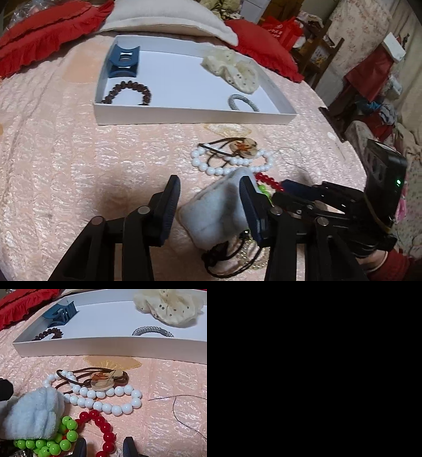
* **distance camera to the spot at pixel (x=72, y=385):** 17.9 cm
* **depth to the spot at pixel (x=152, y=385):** 15.9 cm
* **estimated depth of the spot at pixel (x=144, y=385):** 16.1 cm
